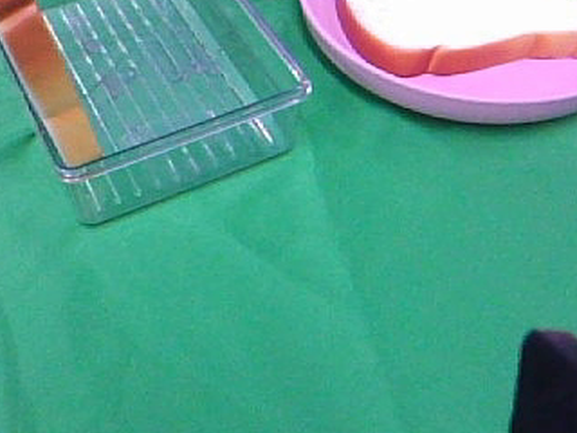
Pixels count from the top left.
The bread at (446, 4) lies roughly 43.0 cm from the fingertips.
